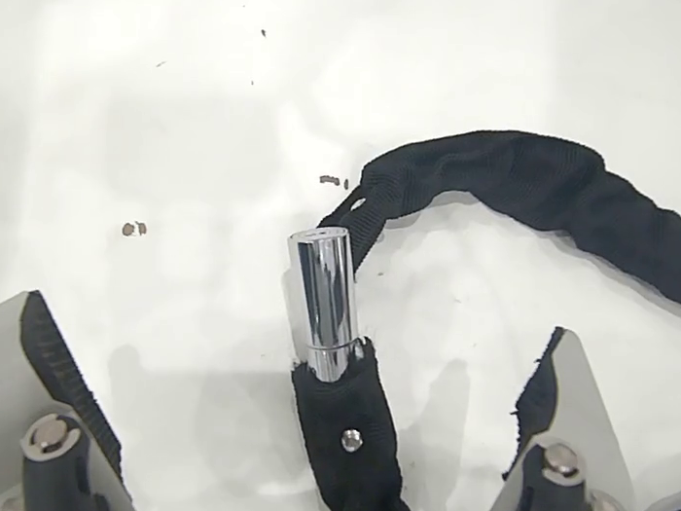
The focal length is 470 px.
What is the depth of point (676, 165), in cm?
19.7
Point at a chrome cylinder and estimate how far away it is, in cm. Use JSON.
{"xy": [323, 274], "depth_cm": 13.7}
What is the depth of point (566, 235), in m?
0.186
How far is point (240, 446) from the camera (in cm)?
16.3
